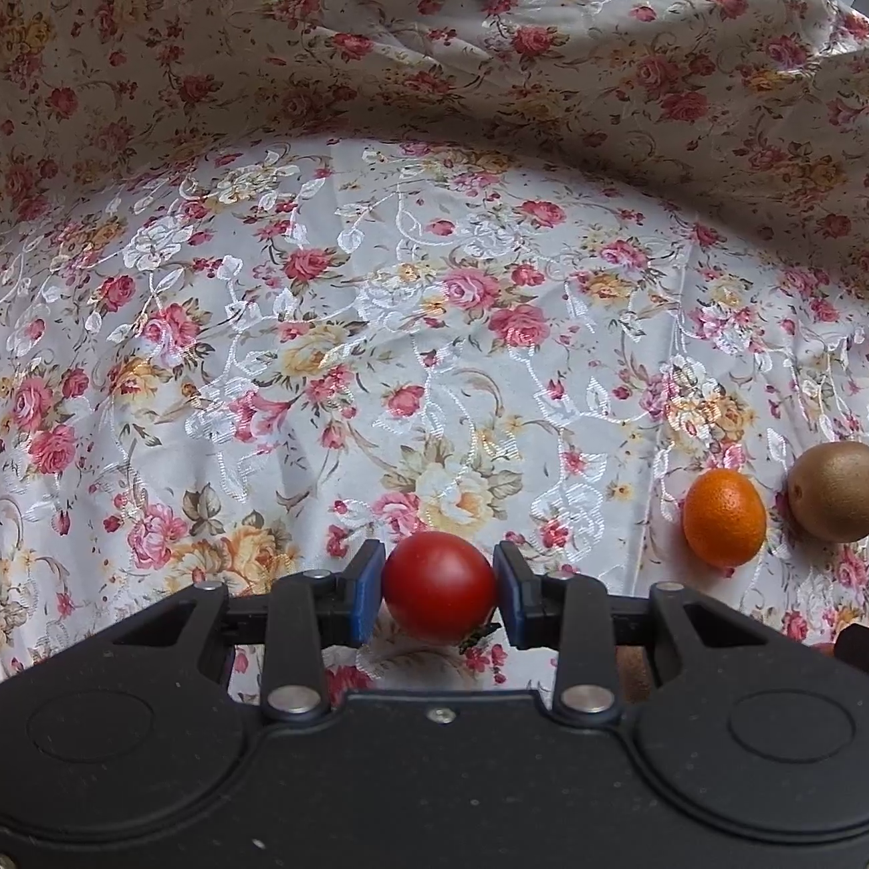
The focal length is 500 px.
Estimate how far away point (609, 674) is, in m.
0.065
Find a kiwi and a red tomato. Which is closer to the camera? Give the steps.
Kiwi: at (836, 491), depth ~ 17.3 cm
Red tomato: at (438, 585), depth ~ 12.7 cm
Comparison: 12.7 < 17.3
Closer: red tomato
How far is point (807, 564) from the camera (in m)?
0.195
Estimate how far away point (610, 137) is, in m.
0.276
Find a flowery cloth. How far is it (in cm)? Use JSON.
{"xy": [371, 333], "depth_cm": 21.5}
